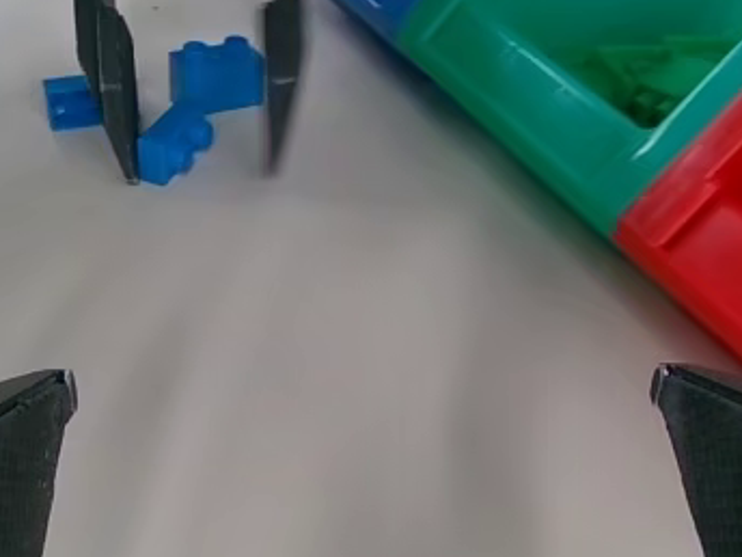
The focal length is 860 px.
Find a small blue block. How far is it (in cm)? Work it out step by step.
Pixel: (214, 76)
Endpoints: (217, 46), (217, 113)
Span in the image = 113 - 46 = 67 px
Actual span ≈ 2.3 cm
Depth = focal length × actual span / span in the image = 860 × 2.3 / 67 = 29.5 cm
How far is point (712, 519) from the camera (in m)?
0.090
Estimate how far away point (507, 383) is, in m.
0.222
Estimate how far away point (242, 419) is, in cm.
20.6
